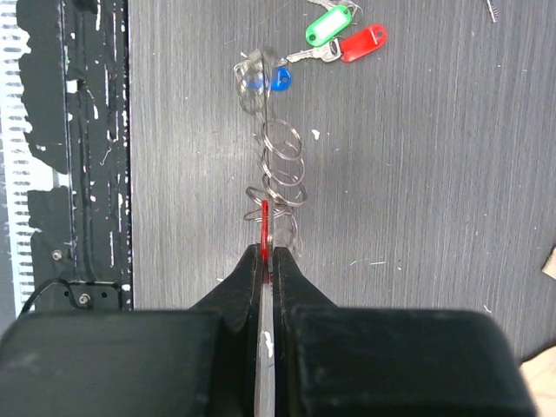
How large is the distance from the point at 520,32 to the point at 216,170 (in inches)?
13.22

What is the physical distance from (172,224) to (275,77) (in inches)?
7.29

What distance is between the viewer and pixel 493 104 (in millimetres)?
348

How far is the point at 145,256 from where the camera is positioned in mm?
367

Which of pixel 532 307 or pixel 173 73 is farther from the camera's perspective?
pixel 532 307

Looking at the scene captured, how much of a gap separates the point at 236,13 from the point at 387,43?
15.2 centimetres

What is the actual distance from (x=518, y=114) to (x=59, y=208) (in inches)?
19.24

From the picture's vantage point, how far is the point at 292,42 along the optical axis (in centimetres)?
33.8

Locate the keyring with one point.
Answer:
(282, 165)

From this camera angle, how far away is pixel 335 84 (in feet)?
1.128

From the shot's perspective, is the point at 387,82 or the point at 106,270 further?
the point at 106,270

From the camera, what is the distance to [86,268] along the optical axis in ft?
1.203

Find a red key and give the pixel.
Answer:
(264,216)

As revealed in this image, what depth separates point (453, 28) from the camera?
1.106 feet

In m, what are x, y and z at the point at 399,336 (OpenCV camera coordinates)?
(0.012, 0.012, 0.033)

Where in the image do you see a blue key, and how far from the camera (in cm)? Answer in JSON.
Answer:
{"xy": [278, 80], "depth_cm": 34.1}

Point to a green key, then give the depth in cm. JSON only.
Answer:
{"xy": [326, 26], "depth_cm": 33.0}

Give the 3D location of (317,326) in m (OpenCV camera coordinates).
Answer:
(0.005, 0.014, 0.041)

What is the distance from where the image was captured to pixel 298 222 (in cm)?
36.3

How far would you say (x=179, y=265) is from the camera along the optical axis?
36.9 centimetres
